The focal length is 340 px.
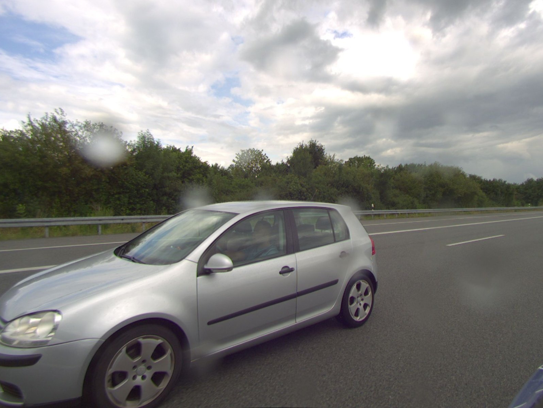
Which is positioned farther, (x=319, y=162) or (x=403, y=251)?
(x=319, y=162)

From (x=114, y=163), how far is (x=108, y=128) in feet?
7.95

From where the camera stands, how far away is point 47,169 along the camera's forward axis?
22.1 meters

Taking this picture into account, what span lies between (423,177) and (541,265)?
49737mm

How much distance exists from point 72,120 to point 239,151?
35.4 m

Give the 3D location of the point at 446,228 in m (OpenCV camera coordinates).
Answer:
(9.24, 1.27, 17.59)

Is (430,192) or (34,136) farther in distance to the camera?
(430,192)

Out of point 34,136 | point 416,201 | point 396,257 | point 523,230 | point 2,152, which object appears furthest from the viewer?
point 416,201

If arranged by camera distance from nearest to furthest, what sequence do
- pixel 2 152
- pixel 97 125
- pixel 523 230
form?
pixel 523 230
pixel 2 152
pixel 97 125

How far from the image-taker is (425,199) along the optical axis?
57.0 meters

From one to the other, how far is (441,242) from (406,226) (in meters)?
7.45

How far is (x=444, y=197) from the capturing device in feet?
191

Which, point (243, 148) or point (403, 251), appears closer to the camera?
point (403, 251)

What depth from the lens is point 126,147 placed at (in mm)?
26711

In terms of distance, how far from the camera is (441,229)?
17.1 metres

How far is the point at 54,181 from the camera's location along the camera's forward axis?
2359cm

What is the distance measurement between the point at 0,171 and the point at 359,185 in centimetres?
3460

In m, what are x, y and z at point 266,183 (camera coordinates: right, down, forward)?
(-0.52, -2.21, 37.86)

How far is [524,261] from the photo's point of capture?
321 inches

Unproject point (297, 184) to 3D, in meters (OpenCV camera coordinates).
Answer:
(2.79, -1.95, 35.82)

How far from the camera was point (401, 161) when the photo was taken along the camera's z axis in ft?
211

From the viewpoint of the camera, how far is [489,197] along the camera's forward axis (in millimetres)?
72596

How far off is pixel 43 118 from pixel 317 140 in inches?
1497
